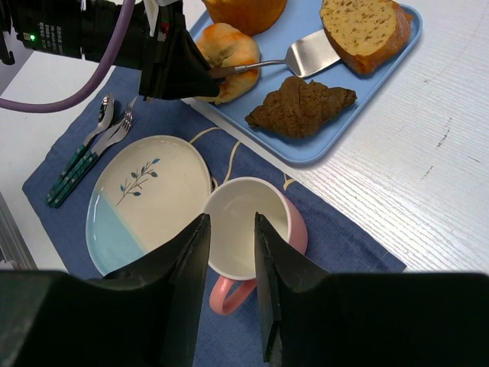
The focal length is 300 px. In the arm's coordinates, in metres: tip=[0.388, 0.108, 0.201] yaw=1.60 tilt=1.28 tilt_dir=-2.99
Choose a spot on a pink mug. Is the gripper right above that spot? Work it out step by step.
Pink mug: at (296, 229)
Spot straight below the gripper: (307, 263)
Gap right in the image ≈ 0.007 m, after correcting for the viewing angle (in raw pixels, the point is left of the landing spot)
Gap up in the image ≈ 0.020 m
Image right, in the arm's axes = (cos(yaw), sin(yaw)) = (cos(1.60), sin(1.60)) = (-0.029, 1.000)
Image up, in the arm's axes = (-sin(yaw), cos(yaw)) = (-1.000, -0.029)
Move = gap right * image right + gap up * image up = 0.007 * (-0.029, 1.000) + 0.020 * (-1.000, -0.029) = (-0.020, 0.006) m
Goal = tip + move = (0.388, 0.108) + (-0.020, 0.006) = (0.368, 0.114) m
Length of the move = sqrt((-0.020)^2 + 0.006^2) = 0.021 m
Lined up (within 0.02 m)? 0.021 >= 0.02, so no
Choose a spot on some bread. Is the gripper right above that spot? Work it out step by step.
Bread: at (367, 27)
Spot straight below the gripper: (307, 263)
Gap right in the image ≈ 0.092 m
Gap up in the image ≈ 0.248 m
Image right, in the arm's axes = (cos(yaw), sin(yaw)) = (cos(1.60), sin(1.60)) = (-0.029, 1.000)
Image up, in the arm's axes = (-sin(yaw), cos(yaw)) = (-1.000, -0.029)
Move = gap right * image right + gap up * image up = 0.092 * (-0.029, 1.000) + 0.248 * (-1.000, -0.029) = (-0.251, 0.085) m
Goal = tip + move = (0.388, 0.108) + (-0.251, 0.085) = (0.137, 0.193) m
Length of the move = sqrt((-0.251)^2 + 0.085^2) = 0.265 m
Lined up (within 0.02 m)? 0.265 >= 0.02, so no
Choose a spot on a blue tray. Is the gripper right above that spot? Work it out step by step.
Blue tray: at (336, 137)
Spot straight below the gripper: (307, 263)
Gap right in the image ≈ 0.044 m
Gap up in the image ≈ 0.132 m
Image right, in the arm's axes = (cos(yaw), sin(yaw)) = (cos(1.60), sin(1.60)) = (-0.029, 1.000)
Image up, in the arm's axes = (-sin(yaw), cos(yaw)) = (-1.000, -0.029)
Move = gap right * image right + gap up * image up = 0.044 * (-0.029, 1.000) + 0.132 * (-1.000, -0.029) = (-0.133, 0.040) m
Goal = tip + move = (0.388, 0.108) + (-0.133, 0.040) = (0.255, 0.148) m
Length of the move = sqrt((-0.133)^2 + 0.040^2) = 0.139 m
Lined up (within 0.02 m)? 0.139 >= 0.02, so no
